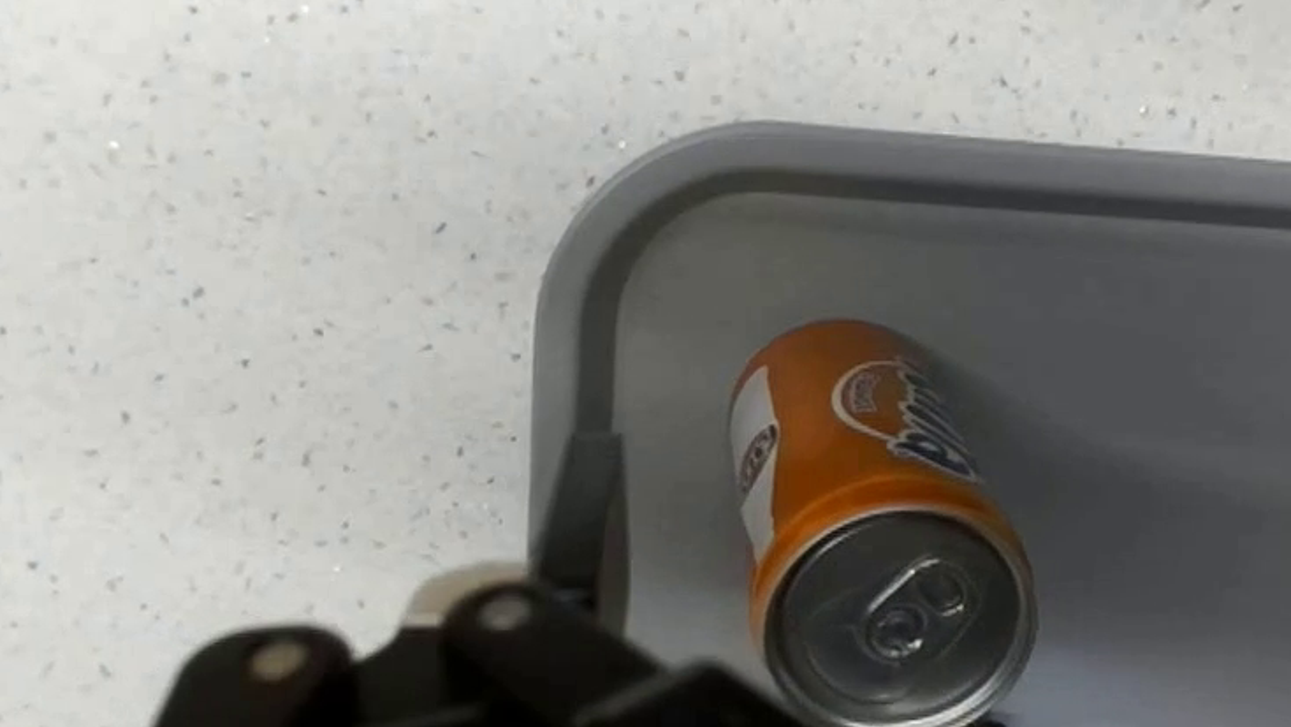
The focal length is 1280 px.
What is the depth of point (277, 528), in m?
0.353
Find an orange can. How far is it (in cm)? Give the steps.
Location: (869, 492)
Opposite edges: (748, 592), (978, 477)
Size in the image = sqrt((978 - 748)^2 + (592 - 477)^2) = 257 px
Physical size ≈ 5.0 cm
Distance from the camera = focal length * physical size / size in the image = 1280 * 5.0 / 257 = 24.9 cm
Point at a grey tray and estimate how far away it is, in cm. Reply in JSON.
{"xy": [1177, 312], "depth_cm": 34.3}
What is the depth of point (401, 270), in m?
0.330
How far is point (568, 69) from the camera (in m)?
0.315
